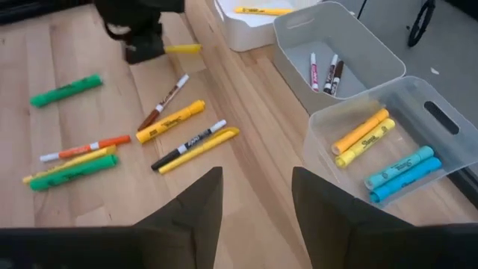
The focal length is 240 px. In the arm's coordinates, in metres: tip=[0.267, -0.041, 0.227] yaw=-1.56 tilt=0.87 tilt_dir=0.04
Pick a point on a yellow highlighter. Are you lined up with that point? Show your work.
Yellow highlighter: pixel (228, 133)
Going straight down, the gripper lands at: (249, 240)
Offset right in the image ≈ -0.031 m
Offset up in the image ≈ 0.156 m
Image right, in the arm's axes = (cos(yaw), sin(yaw)) = (cos(-1.56), sin(-1.56)) = (0.011, -1.000)
Image up, in the arm's axes = (-sin(yaw), cos(yaw)) = (1.000, 0.011)
Move = offset right * image right + offset up * image up = -0.031 * (0.011, -1.000) + 0.156 * (1.000, 0.011) = (0.156, 0.033) m
Goal = tip + move = (0.267, -0.041) + (0.156, 0.033) = (0.423, -0.008) m
Length of the move = sqrt(0.156^2 + 0.033^2) = 0.159 m
Lined up (within 0.02 m)? 0.159 >= 0.02, so no
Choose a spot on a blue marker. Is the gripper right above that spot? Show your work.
Blue marker: pixel (430, 164)
Going straight down, the gripper lands at: (249, 240)
Offset right in the image ≈ 0.263 m
Offset up in the image ≈ 0.098 m
Image right, in the arm's axes = (cos(yaw), sin(yaw)) = (cos(-1.56), sin(-1.56)) = (0.011, -1.000)
Image up, in the arm's axes = (-sin(yaw), cos(yaw)) = (1.000, 0.011)
Move = offset right * image right + offset up * image up = 0.263 * (0.011, -1.000) + 0.098 * (1.000, 0.011) = (0.101, -0.262) m
Goal = tip + move = (0.267, -0.041) + (0.101, -0.262) = (0.368, -0.303) m
Length of the move = sqrt(0.101^2 + (-0.262)^2) = 0.281 m
Lined up (within 0.02 m)? 0.281 >= 0.02, so no
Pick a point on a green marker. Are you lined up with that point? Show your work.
Green marker: pixel (92, 81)
Going straight down, the gripper lands at: (249, 240)
Offset right in the image ≈ -0.279 m
Offset up in the image ≈ 0.260 m
Image right, in the arm's axes = (cos(yaw), sin(yaw)) = (cos(-1.56), sin(-1.56)) = (0.011, -1.000)
Image up, in the arm's axes = (-sin(yaw), cos(yaw)) = (1.000, 0.011)
Move = offset right * image right + offset up * image up = -0.279 * (0.011, -1.000) + 0.260 * (1.000, 0.011) = (0.257, 0.282) m
Goal = tip + move = (0.267, -0.041) + (0.257, 0.282) = (0.524, 0.241) m
Length of the move = sqrt(0.257^2 + 0.282^2) = 0.382 m
Lined up (within 0.02 m)? 0.382 >= 0.02, so no
